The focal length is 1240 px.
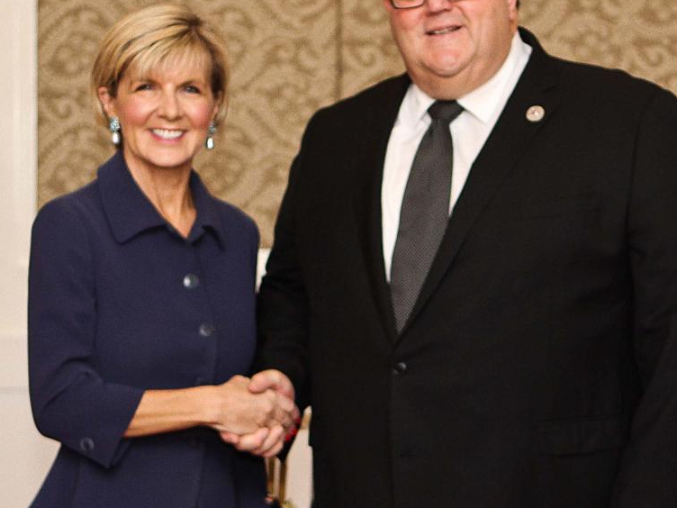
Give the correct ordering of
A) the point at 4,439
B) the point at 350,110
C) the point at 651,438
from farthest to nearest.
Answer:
the point at 4,439, the point at 350,110, the point at 651,438

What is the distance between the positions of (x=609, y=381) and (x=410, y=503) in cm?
40

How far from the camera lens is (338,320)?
223 centimetres

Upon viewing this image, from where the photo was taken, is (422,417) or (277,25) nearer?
(422,417)

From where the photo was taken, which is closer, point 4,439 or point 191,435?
point 191,435

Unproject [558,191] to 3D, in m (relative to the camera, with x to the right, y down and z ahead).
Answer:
(0.38, -0.11, 2.12)

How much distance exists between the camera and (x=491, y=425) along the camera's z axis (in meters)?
2.09

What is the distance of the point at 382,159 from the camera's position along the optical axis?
90.4 inches

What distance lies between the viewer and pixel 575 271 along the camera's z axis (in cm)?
210

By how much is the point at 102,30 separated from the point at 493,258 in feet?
6.84

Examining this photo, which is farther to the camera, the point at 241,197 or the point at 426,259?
the point at 241,197

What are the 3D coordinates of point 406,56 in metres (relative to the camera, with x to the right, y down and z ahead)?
(0.13, -0.36, 2.27)

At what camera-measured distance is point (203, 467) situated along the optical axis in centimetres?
208

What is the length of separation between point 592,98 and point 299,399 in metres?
0.77

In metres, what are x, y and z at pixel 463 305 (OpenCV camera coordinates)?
(0.21, 0.09, 2.10)

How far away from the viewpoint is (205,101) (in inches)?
84.7

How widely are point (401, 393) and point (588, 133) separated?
56 cm

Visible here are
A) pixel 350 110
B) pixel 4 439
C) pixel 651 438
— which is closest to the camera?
pixel 651 438

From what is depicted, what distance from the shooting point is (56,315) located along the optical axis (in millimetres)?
2010

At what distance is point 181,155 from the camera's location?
2.14 m

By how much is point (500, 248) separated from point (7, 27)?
2.20 metres

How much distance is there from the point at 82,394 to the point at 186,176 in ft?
1.47

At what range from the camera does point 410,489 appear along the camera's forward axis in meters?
2.11
